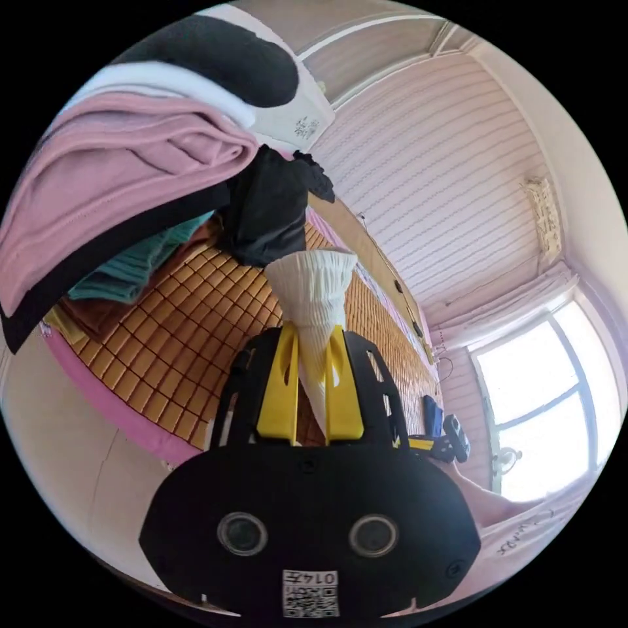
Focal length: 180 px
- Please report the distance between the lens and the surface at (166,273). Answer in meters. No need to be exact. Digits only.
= 0.27
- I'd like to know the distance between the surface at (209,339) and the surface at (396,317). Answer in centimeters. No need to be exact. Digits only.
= 120
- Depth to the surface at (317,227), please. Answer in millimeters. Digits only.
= 912
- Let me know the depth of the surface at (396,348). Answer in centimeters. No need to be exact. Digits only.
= 98
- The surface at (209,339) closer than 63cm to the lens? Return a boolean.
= true
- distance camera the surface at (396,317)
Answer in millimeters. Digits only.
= 1229
